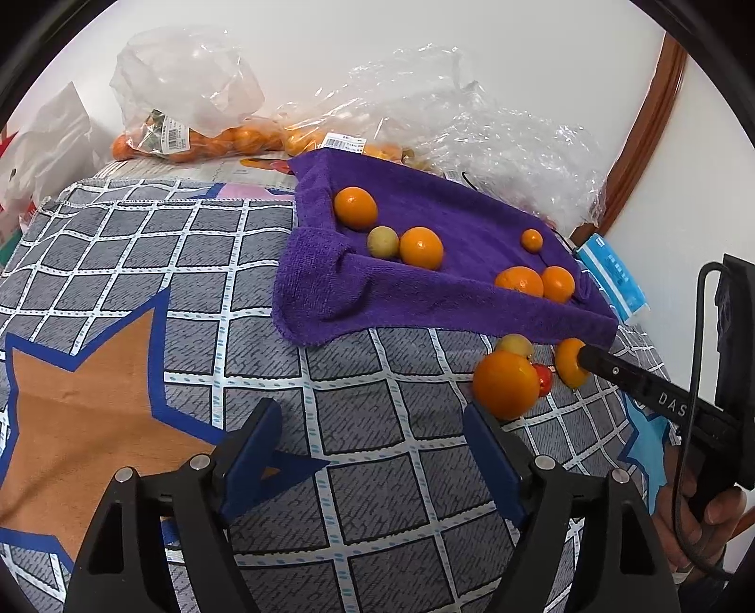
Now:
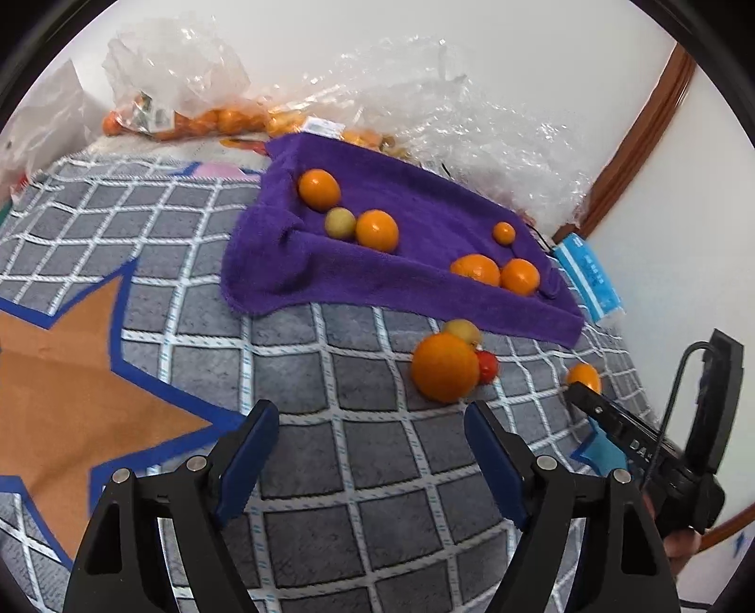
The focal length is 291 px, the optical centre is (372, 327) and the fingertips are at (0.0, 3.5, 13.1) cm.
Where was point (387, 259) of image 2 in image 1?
[438, 277]
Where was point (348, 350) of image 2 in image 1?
[412, 376]
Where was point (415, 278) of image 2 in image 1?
[466, 296]
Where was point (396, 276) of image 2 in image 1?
[448, 294]
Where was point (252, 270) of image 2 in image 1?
[305, 298]
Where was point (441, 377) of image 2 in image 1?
[504, 395]
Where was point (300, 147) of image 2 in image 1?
[329, 164]
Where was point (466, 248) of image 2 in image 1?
[500, 259]
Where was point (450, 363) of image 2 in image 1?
[513, 380]
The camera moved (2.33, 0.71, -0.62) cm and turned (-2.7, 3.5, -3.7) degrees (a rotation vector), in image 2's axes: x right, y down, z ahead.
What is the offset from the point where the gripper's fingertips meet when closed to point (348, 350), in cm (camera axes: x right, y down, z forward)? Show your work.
In image 1: (412, 376)
Lens distortion: small
With the camera's turn undone = (412, 376) rotated by (2.7, -3.5, 3.7) degrees = (391, 364)
Parallax in x = 391 - 348 = 43 px
Pixels from centre = 391 - 372 = 19 px
Depth = (focal length · move right - pixels from centre · move ahead) / parallax = (291 · 2.33 - 19 · (-0.62)) / 43 = (678.03 - (-11.78)) / 43 = 689.81 / 43 = 16.0 cm
Right of the camera = (x - centre x) · depth / focal length = (348 - 372) · 16.0 / 291 = -1.3 cm
Down from the camera = (y - centre y) · depth / focal length = (350 - 327) · 16.0 / 291 = 1.3 cm
From the fingertips = (right, down, depth) - fingertips = (-1.3, 1.3, 16.0) - (0.0, 3.5, 13.1) = (-1.3, -2.2, 2.9) cm
Between the fingers? no
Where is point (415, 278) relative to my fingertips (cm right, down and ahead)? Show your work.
In image 1: (466, 296)
Lens distortion: too large to triangulate
Depth by eye ≈ 17.8 cm
Right of the camera = (x - centre x) · depth / focal length = (415 - 372) · 17.8 / 291 = 2.6 cm
Down from the camera = (y - centre y) · depth / focal length = (278 - 327) · 17.8 / 291 = -3.0 cm
From the fingertips = (right, down, depth) - fingertips = (2.6, -3.0, 17.8) - (0.0, 3.5, 13.1) = (2.6, -6.5, 4.7) cm
Between the fingers? no
